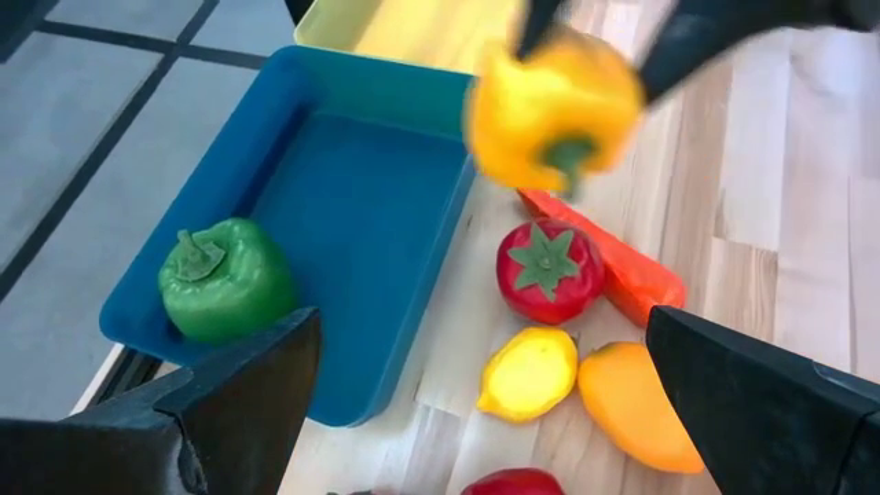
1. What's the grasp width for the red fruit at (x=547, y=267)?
6.5 cm
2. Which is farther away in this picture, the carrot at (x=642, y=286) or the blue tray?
the blue tray
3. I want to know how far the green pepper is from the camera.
26.1 cm
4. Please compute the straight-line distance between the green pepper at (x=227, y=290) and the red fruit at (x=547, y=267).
18.9 cm
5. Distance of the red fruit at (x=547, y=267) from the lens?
26.4 cm
